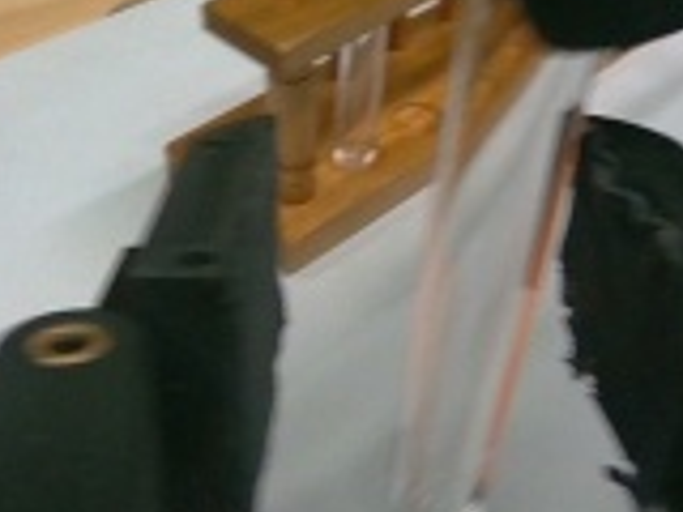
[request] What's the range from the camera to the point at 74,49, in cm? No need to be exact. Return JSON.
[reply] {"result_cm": 39}
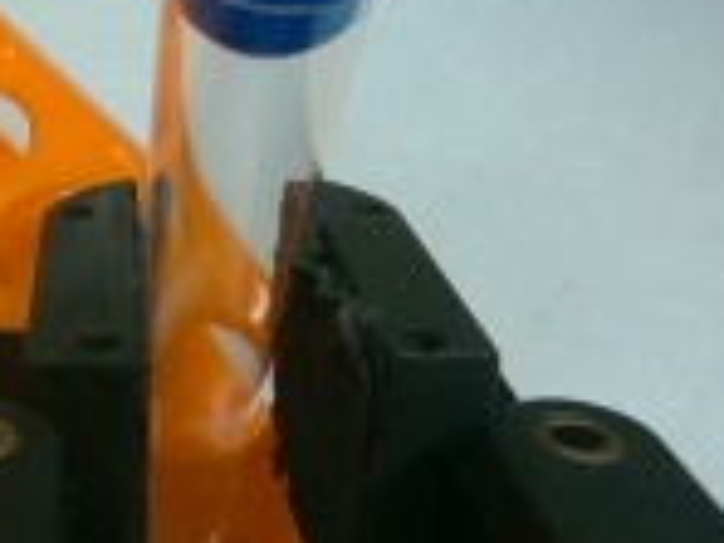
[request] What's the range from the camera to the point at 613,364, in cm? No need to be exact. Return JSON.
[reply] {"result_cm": 19}
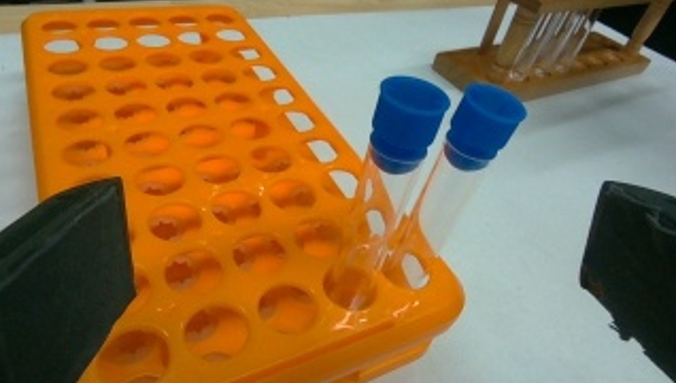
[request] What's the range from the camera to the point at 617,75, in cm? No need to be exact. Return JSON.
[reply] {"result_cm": 45}
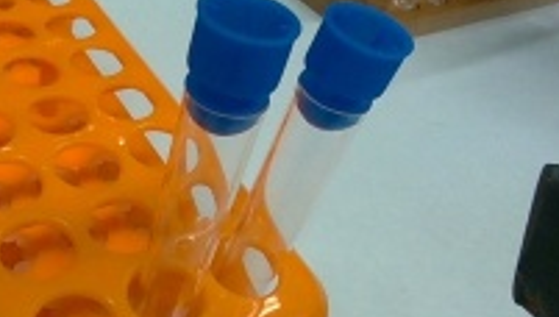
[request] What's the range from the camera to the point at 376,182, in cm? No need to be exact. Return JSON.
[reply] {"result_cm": 27}
